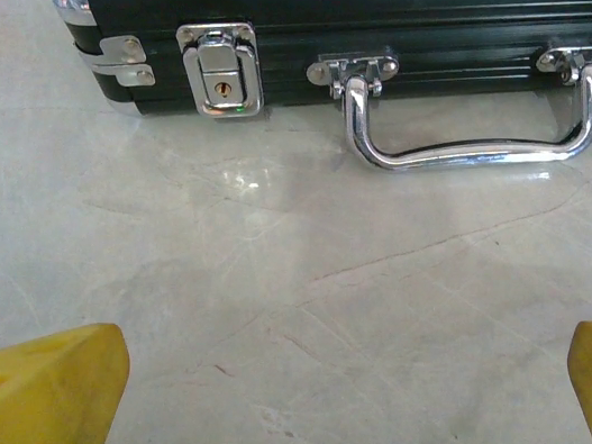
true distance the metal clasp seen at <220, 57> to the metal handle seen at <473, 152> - 102 millimeters
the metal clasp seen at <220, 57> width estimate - 26 millimeters
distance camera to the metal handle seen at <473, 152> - 175 millimeters
